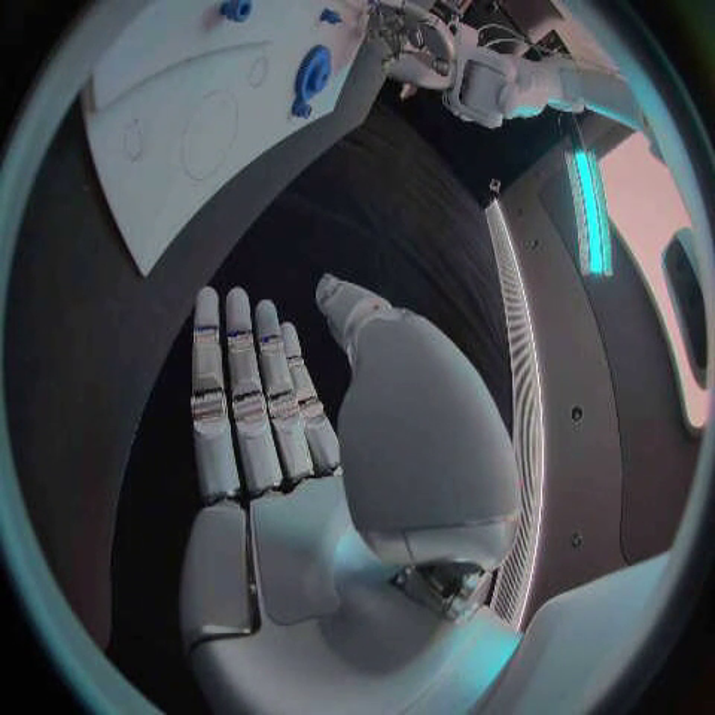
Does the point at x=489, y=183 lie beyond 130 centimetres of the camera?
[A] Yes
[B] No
[A]
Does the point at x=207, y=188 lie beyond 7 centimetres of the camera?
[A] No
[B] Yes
[B]
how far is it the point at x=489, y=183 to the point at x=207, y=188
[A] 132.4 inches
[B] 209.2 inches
[A]
